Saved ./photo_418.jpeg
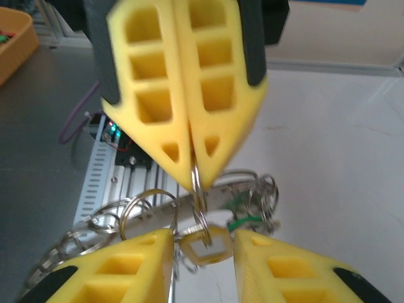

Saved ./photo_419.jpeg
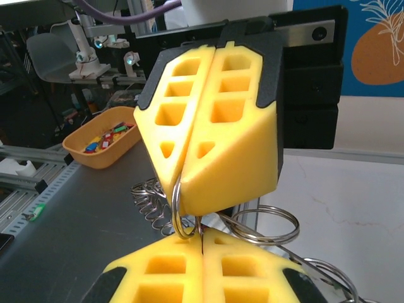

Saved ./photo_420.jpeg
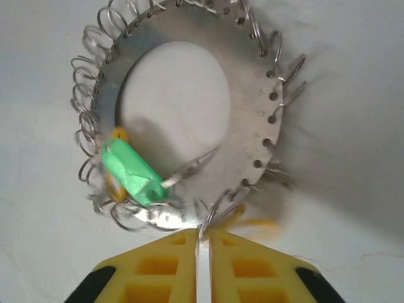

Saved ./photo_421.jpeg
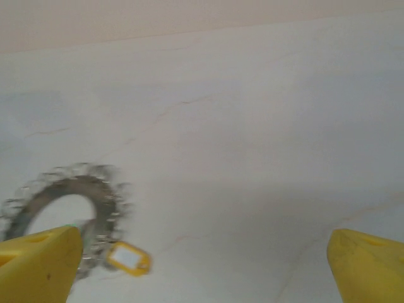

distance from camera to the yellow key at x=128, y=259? 244mm, roughly.
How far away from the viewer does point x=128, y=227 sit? It's roughly 266mm from the lens.
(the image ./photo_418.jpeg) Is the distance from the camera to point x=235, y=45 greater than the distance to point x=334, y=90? No.
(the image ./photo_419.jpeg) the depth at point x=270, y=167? Depth: 78mm.
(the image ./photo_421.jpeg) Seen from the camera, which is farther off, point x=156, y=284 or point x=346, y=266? The farther one is point x=156, y=284.
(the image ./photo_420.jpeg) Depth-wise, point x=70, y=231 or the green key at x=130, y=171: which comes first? Closer: the green key at x=130, y=171
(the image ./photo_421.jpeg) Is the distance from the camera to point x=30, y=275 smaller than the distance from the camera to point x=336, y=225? Yes.
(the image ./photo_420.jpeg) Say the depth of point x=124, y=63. The depth is 169mm.
